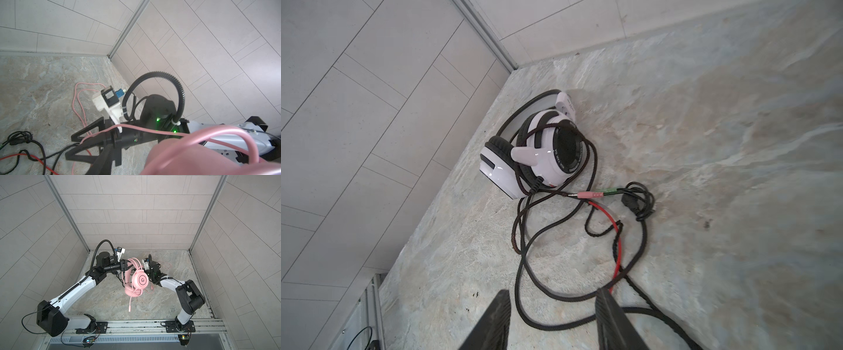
Where does the red lead at column 620, row 258 sit, left or right, with respect to the gripper?
=> Right
Work out how far the red lead at column 620, row 258 is from the camera's viewpoint. Roughly is fine. Write numbers in words.
=> Twenty-one centimetres
From the fingertips, how would one move along the gripper's axes to arrive at the white-and-black headphones at column 539, row 145? Roughly is fine. Write numbers in words.
=> Left one centimetre, up two centimetres, forward seventeen centimetres
